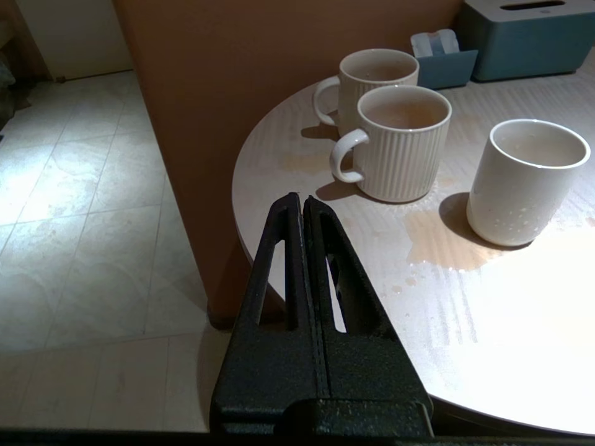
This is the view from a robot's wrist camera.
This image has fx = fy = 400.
From one end to the other, the cup at (525, 179) is roughly 121 mm.
In camera coordinates, the cup at (525, 179) has a depth of 335 mm.
The cup at (525, 179) has a width of 79 mm.
The brownish spill at (436, 244) sits 402 mm from the camera.
A straight line from the brownish spill at (436, 244) to the cup at (525, 179) would be 100 mm long.
